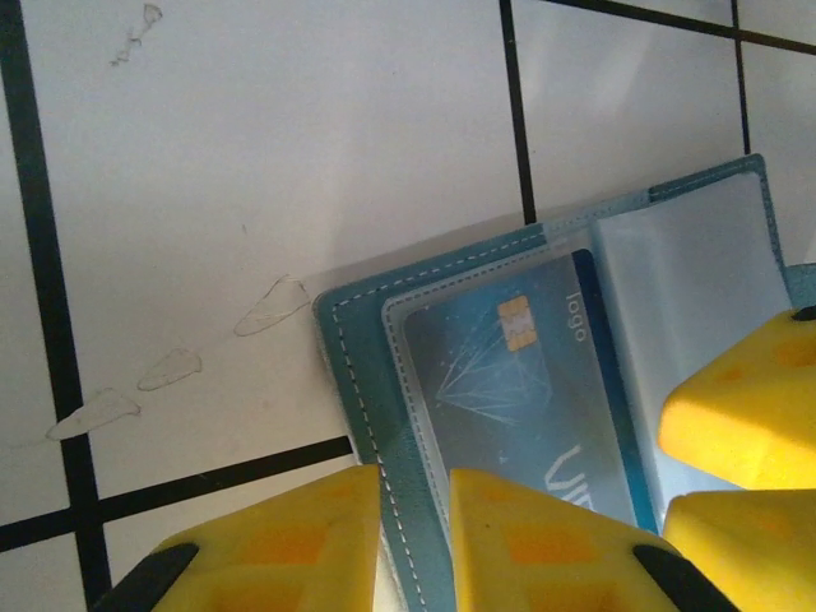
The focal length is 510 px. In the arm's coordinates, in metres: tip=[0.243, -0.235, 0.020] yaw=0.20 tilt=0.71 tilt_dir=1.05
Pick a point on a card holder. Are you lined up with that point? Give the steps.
Card holder: at (351, 383)
Going straight down, the gripper lands at: (397, 483)
Error right in the image: about -0.009 m
Error up in the image: about 0.020 m
Image right, in the arm's axes = (cos(yaw), sin(yaw)) = (cos(0.20), sin(0.20)) = (0.980, 0.199)
Image up, in the arm's axes = (-sin(yaw), cos(yaw)) = (-0.199, 0.980)
Move = error right * image right + error up * image up = -0.009 * (0.980, 0.199) + 0.020 * (-0.199, 0.980) = (-0.013, 0.018) m
Target = tip + move = (0.243, -0.235) + (-0.013, 0.018) = (0.230, -0.217) m
Distance to move = sqrt((-0.013)^2 + 0.018^2) = 0.022 m
Lined up (within 0.02 m)? 0.022 >= 0.02, so no
